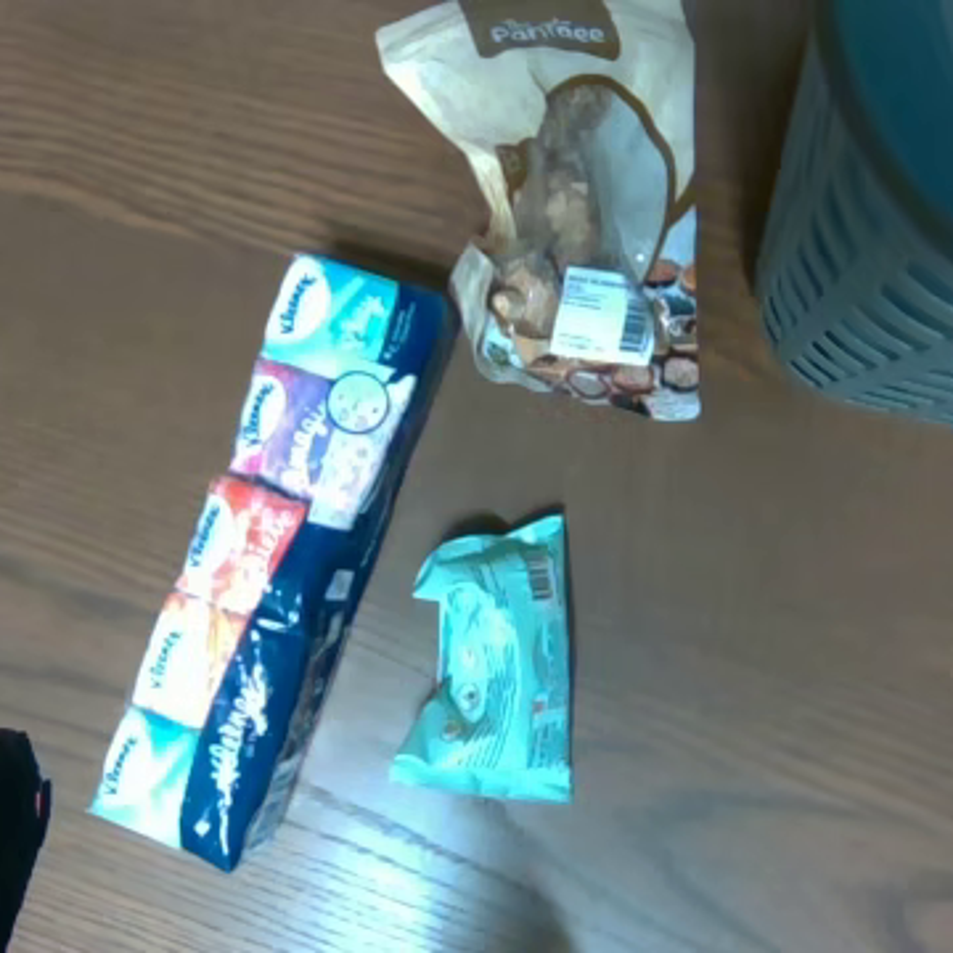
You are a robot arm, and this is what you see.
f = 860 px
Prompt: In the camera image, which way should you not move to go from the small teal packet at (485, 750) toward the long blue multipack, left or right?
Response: Right

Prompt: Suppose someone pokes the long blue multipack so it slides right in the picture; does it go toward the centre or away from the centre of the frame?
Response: Toward the centre

